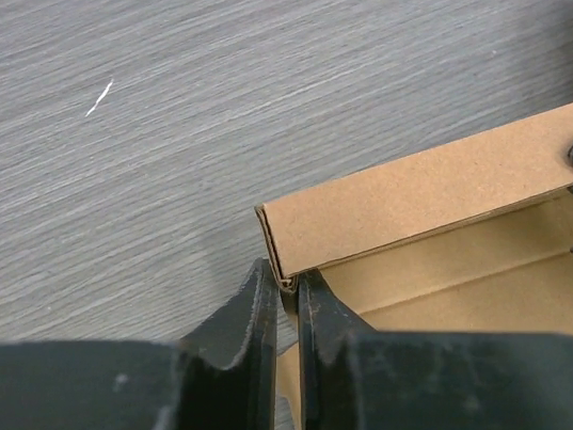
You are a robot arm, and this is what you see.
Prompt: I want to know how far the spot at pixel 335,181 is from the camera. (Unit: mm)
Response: 121

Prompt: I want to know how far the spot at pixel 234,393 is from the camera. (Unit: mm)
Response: 52

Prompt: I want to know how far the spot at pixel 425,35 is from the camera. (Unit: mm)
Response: 228

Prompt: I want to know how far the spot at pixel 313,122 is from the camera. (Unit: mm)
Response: 218

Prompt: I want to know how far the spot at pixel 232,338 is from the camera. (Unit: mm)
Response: 82

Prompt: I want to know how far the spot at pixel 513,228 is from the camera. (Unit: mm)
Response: 187

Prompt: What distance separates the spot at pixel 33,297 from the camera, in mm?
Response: 204

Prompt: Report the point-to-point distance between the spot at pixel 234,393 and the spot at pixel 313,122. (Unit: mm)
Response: 181

